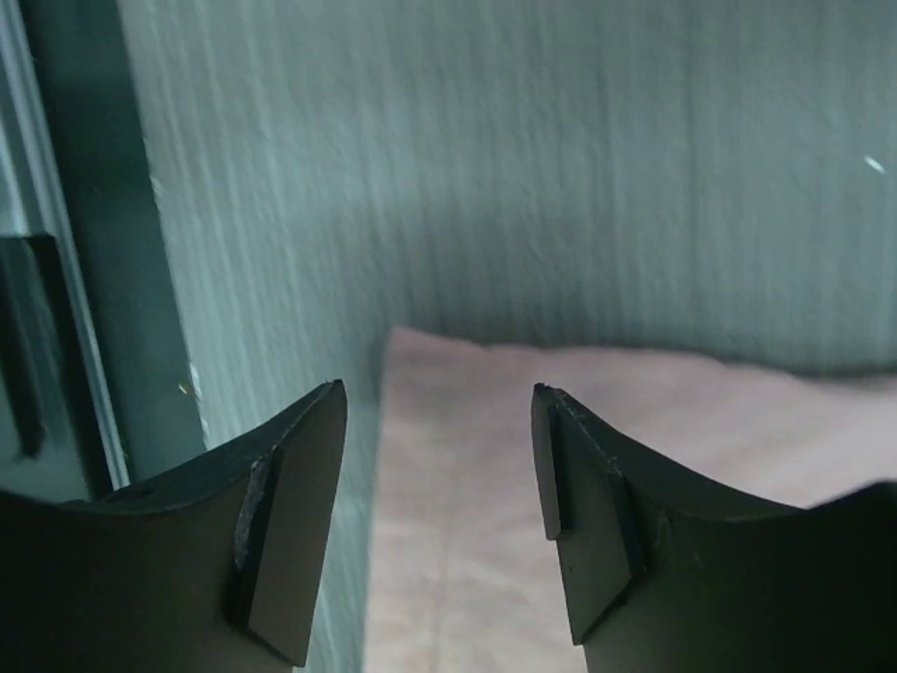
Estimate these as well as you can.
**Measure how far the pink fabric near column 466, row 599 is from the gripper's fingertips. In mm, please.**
Around 83 mm.

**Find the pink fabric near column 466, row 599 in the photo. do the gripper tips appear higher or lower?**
Higher.

